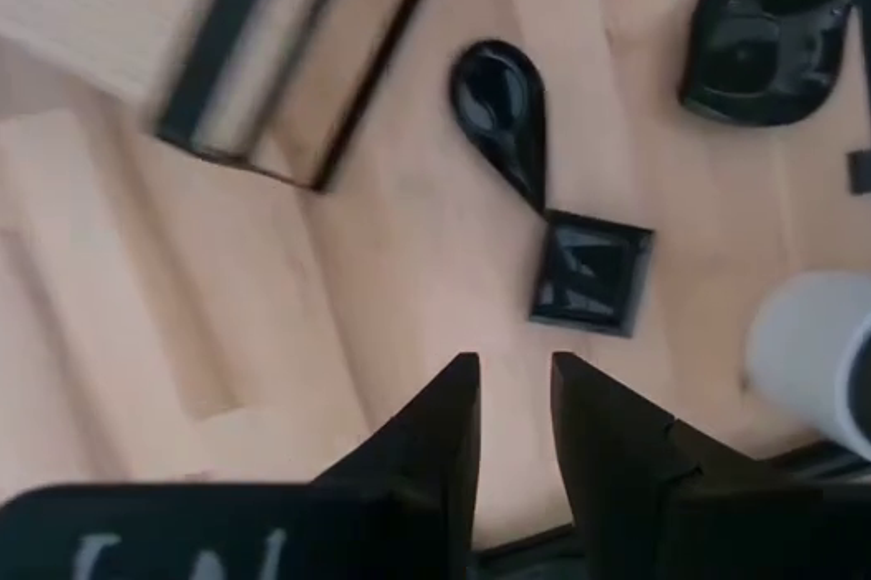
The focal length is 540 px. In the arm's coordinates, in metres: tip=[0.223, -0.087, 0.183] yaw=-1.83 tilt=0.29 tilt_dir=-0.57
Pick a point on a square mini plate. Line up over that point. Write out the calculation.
Square mini plate: at (595, 250)
Where the gripper would land: (458, 297)
Gap right in the picture ~ 0.076 m
Gap up in the picture ~ 0.026 m
Picture right, in the arm's axes = (cos(yaw), sin(yaw)) = (cos(-1.83), sin(-1.83)) = (-0.256, -0.967)
Picture up, in the arm's axes = (-sin(yaw), cos(yaw)) = (0.967, -0.256)
Move = gap right * picture right + gap up * picture up = 0.076 * (-0.256, -0.967) + 0.026 * (0.967, -0.256) = (0.006, -0.080) m
Target = tip + move = (0.223, -0.087) + (0.006, -0.080) = (0.229, -0.167) m
Distance to move = sqrt(0.006**2 + (-0.080)**2) = 0.080 m
Lined up before the move (within 0.02 m)? 0.080 >= 0.02, so no
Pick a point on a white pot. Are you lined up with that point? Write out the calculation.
White pot: at (820, 316)
Where the gripper would land: (458, 297)
Gap right in the picture ~ 0.186 m
Gap up in the picture ~ -0.009 m
Picture right, in the arm's axes = (cos(yaw), sin(yaw)) = (cos(-1.83), sin(-1.83)) = (-0.256, -0.967)
Picture up, in the arm's axes = (-sin(yaw), cos(yaw)) = (0.967, -0.256)
Move = gap right * picture right + gap up * picture up = 0.186 * (-0.256, -0.967) + (-0.009) * (0.967, -0.256) = (-0.056, -0.178) m
Target = tip + move = (0.223, -0.087) + (-0.056, -0.178) = (0.167, -0.265) m
Distance to move = sqrt((-0.056)**2 + (-0.178)**2) = 0.187 m
Lined up (within 0.02 m)? 0.187 >= 0.02, so no
